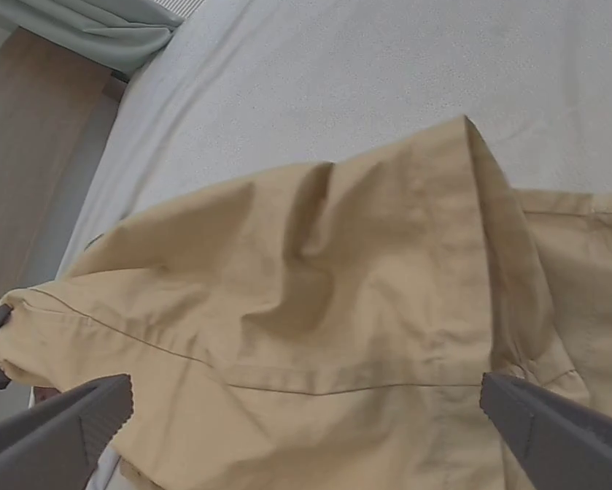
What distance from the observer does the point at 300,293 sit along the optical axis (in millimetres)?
186

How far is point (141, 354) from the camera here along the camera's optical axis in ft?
0.78

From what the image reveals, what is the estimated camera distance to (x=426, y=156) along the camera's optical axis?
0.16 m

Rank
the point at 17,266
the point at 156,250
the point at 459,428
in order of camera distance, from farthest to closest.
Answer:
the point at 17,266 > the point at 156,250 > the point at 459,428

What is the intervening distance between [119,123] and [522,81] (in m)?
1.14

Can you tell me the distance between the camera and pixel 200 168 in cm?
48.6

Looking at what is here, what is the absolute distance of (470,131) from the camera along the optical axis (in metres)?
0.15

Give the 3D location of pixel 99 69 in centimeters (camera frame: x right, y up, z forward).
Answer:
(-77.5, 63.1, 120.1)

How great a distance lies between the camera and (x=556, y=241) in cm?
16.3

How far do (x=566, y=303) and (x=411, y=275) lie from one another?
73 millimetres

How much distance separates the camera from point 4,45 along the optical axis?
0.94m

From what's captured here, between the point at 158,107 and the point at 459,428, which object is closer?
the point at 459,428

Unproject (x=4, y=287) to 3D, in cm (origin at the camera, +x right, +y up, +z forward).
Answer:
(-77.0, -13.1, 81.7)

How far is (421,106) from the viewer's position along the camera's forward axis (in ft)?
0.83

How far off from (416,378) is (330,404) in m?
0.04

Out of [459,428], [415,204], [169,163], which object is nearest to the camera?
[459,428]

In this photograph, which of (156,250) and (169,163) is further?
(169,163)

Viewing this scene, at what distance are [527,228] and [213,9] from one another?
98.4 cm

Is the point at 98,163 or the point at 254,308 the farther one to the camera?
the point at 98,163

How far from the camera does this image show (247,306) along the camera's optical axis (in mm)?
204

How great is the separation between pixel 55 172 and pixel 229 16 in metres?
0.73

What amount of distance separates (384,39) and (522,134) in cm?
18.2

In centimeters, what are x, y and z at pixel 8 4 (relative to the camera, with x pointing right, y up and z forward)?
(-96.8, 73.6, 85.8)
